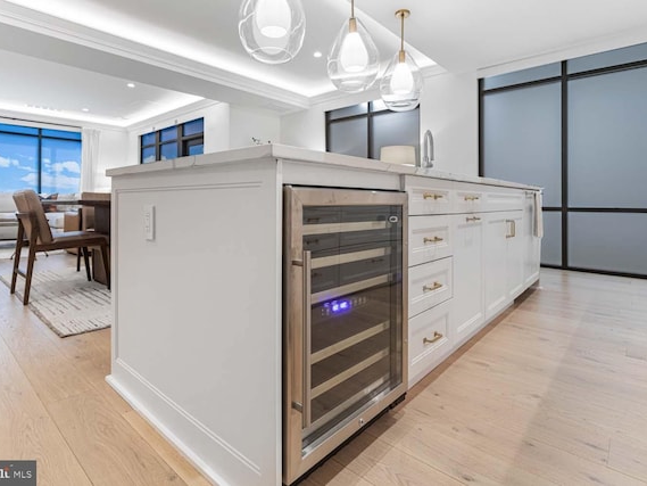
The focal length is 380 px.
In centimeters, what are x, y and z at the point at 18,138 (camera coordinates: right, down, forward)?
(-654, -225, 806)

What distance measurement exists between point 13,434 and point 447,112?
548 cm

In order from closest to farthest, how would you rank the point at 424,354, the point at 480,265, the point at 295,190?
the point at 295,190 → the point at 424,354 → the point at 480,265

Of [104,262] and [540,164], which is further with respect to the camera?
[540,164]

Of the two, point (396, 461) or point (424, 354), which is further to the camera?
point (424, 354)

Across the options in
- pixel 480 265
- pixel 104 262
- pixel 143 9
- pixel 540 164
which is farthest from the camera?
pixel 540 164

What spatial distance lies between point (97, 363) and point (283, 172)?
149 cm

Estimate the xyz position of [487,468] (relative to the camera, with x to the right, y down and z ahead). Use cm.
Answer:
(46, 63, 106)

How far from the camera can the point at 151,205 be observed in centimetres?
128

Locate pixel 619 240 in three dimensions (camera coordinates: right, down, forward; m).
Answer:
(3.18, -0.02, 4.07)

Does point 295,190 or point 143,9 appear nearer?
point 295,190

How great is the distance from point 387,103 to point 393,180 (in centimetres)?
244

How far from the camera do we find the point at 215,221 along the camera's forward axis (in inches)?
40.1

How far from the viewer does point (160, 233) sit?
124 centimetres

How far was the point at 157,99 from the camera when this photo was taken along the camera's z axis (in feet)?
23.5

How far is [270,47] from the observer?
7.52 feet

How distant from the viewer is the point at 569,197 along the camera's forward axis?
14.3 ft

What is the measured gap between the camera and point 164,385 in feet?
4.09

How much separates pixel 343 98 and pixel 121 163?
6139mm

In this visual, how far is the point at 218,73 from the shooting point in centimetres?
538

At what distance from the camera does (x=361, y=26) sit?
2730 mm

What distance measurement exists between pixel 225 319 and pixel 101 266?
3.01 meters

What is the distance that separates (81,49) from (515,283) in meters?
4.95
